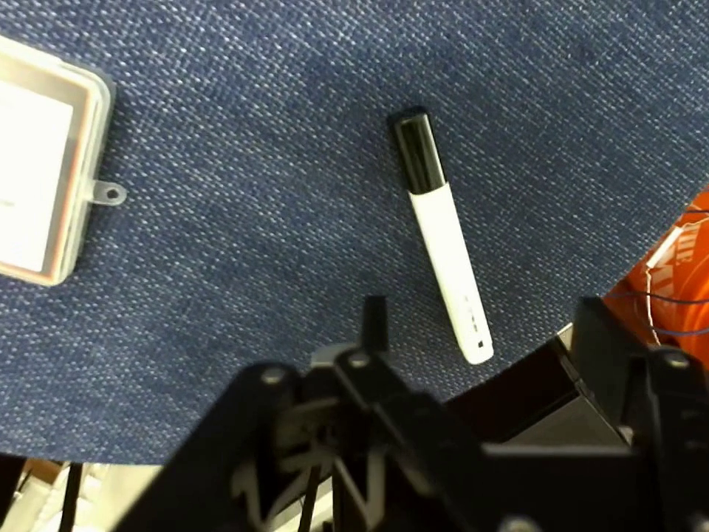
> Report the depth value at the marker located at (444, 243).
Roughly 258 millimetres.
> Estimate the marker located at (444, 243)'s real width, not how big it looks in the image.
About 19 millimetres across.
